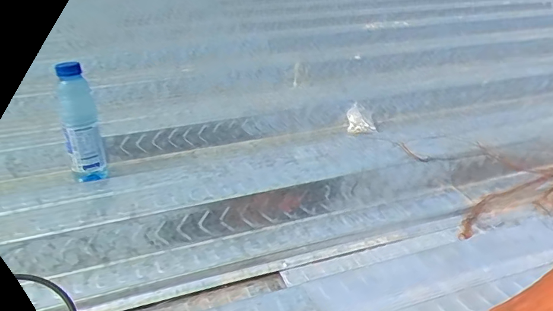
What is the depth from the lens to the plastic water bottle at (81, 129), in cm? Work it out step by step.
Edges: (68, 62), (92, 181)
Actual size across the line of sight ≈ 21.4 cm
Size in pixels = √((92 - 68)² + (181 - 62)²) = 121 px
Focal length ≈ 450 px
Distance = focal length · actual size / size in pixels = 450 · 21.4 / 121 = 79.6 cm
